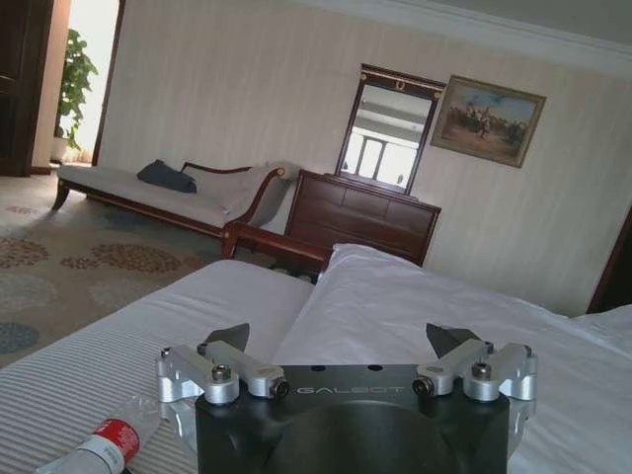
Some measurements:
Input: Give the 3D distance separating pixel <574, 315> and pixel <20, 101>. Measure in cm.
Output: The distance is about 548.6cm.
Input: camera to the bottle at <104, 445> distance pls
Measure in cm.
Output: It's about 47.0cm away.
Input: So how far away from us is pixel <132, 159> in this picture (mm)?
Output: Roughly 3782mm from the viewpoint.
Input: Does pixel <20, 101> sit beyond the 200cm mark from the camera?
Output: Yes.
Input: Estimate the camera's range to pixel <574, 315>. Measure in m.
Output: Roughly 3.435m from the viewpoint.
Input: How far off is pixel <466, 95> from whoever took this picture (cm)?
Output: About 331.4cm.
